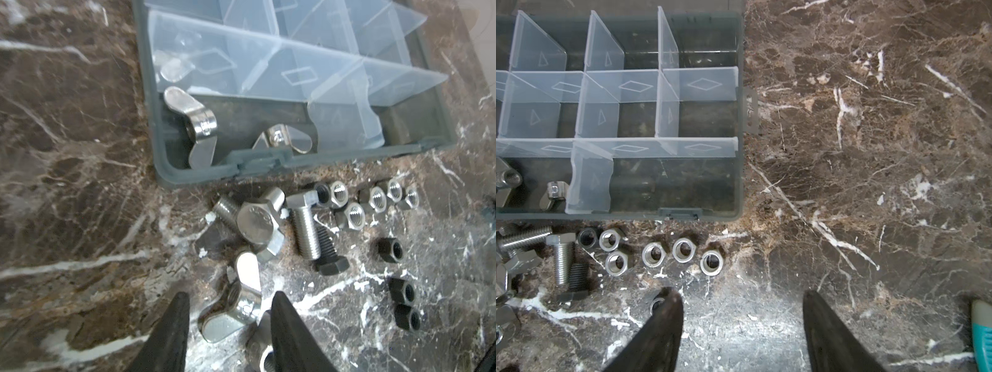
**Question:** The point at (109, 255) vs the point at (265, 260), which is nearer the lens?
(a) the point at (109, 255)
(b) the point at (265, 260)
**Answer:** a

**Question:** What depth does the camera see the silver wing nut at (234, 306) at?
(a) 12.8 centimeters
(b) 24.9 centimeters
(c) 48.7 centimeters
(d) 6.5 centimeters
**Answer:** a

**Question:** What distance separates the point at (400, 332) from the camera?
(a) 21.6 centimeters
(b) 15.4 centimeters
(c) 11.0 centimeters
(d) 7.9 centimeters
**Answer:** a

